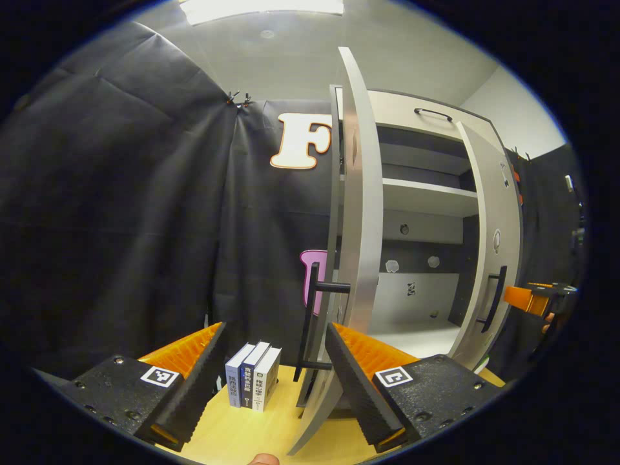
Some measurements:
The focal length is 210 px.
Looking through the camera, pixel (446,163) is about 0.555 meters away.
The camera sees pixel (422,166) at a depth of 0.625 meters.
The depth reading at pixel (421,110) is 0.392 meters.
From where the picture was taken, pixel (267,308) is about 0.715 meters away.
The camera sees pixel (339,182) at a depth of 0.378 meters.
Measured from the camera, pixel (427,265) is 0.614 meters away.
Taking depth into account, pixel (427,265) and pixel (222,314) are 0.739 meters apart.
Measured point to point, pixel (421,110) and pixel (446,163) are 0.252 meters apart.
